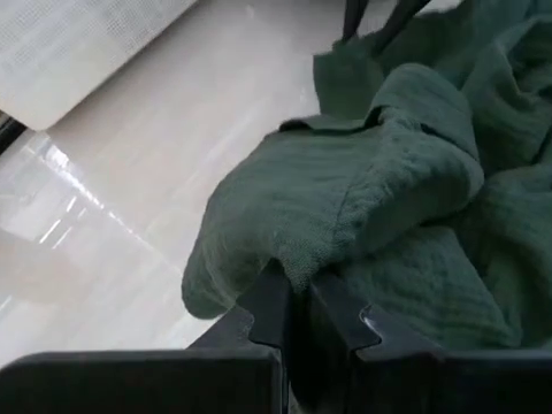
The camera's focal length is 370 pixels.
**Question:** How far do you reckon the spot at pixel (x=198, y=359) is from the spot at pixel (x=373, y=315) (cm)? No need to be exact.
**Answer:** 4 centimetres.

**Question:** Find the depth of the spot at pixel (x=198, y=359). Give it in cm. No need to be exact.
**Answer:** 3 centimetres.

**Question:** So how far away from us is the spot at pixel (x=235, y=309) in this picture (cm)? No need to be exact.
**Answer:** 7 centimetres.

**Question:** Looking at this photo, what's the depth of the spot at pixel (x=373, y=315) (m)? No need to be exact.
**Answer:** 0.07 metres.

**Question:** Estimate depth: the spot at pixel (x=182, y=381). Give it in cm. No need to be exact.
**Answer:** 4 centimetres.

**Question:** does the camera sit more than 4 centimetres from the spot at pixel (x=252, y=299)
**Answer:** Yes.

